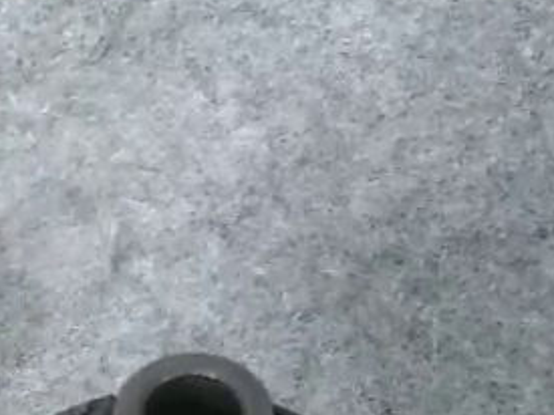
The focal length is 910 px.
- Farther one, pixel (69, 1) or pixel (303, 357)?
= pixel (69, 1)
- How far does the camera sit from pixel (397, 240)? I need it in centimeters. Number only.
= 23.2
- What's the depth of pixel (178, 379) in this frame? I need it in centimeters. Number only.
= 12.2
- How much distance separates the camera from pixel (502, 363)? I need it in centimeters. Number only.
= 21.4
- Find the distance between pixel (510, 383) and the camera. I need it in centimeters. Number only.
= 21.2
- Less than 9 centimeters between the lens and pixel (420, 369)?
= no
